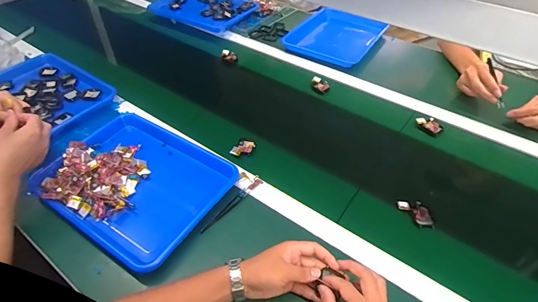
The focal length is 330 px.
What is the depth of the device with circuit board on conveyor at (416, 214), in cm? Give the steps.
Edge pixels: (401, 200), (433, 227)
Actual size parallel to the image plane ≈ 7.8 cm
Size in pixels = sqrt((433 - 401)^2 + (227 - 200)^2) = 42 px
Depth = focal length * actual size / size in pixels = 330 * 7.8 / 42 = 61.3 cm
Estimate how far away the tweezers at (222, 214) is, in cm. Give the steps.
Edge pixels: (201, 233), (248, 189)
Actual size parallel to the image plane ≈ 12.0 cm
Size in pixels = sqrt((248 - 201)^2 + (233 - 189)^2) = 64 px
Depth = focal length * actual size / size in pixels = 330 * 12.0 / 64 = 61.9 cm
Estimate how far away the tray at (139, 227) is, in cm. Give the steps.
Edge pixels: (178, 135), (93, 242)
Actual size parallel to the image plane ≈ 26.6 cm
Size in pixels = sqrt((178 - 93)^2 + (242 - 135)^2) = 137 px
Depth = focal length * actual size / size in pixels = 330 * 26.6 / 137 = 64.1 cm
